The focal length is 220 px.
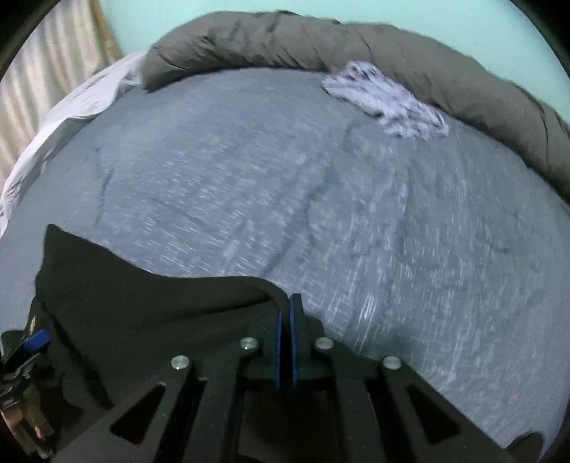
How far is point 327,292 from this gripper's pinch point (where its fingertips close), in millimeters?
66

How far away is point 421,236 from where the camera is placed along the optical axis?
0.207 m

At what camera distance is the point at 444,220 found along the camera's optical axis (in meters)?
0.215

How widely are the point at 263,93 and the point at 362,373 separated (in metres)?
0.496

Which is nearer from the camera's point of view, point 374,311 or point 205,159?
point 374,311

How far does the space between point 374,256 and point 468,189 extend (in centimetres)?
21.9

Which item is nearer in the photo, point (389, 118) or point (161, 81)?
point (389, 118)

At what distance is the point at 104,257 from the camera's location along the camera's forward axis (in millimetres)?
195

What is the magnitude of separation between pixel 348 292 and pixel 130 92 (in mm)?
1102

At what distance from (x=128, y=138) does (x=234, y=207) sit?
0.395 m

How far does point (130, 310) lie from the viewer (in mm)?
166

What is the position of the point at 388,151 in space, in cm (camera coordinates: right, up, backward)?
(15.5, 13.9, -28.0)

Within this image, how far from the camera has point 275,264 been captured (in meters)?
0.199

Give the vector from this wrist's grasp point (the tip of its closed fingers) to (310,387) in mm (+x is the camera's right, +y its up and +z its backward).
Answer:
(8, -14, 64)

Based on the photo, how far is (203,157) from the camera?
0.937 feet

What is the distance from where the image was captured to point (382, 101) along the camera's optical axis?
1.101 feet

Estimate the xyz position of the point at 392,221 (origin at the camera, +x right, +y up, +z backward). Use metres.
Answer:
(0.118, 0.025, -0.218)

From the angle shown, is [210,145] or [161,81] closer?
[210,145]

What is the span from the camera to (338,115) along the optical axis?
332 mm

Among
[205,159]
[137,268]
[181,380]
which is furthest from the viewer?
[205,159]

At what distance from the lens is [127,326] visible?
0.160 metres

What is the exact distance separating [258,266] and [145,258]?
0.441ft

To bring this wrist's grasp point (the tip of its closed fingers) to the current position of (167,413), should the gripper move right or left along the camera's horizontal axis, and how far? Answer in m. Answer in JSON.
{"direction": "left", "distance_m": 0.034}

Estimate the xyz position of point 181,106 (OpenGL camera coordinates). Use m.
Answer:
(-0.252, 0.333, -0.405)

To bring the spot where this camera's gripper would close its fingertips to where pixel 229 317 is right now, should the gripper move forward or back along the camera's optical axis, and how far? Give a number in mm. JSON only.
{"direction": "forward", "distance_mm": 34}

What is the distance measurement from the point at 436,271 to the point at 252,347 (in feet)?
0.662

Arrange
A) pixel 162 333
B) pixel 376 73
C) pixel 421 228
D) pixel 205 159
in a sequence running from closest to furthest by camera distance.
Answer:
pixel 162 333 → pixel 421 228 → pixel 205 159 → pixel 376 73
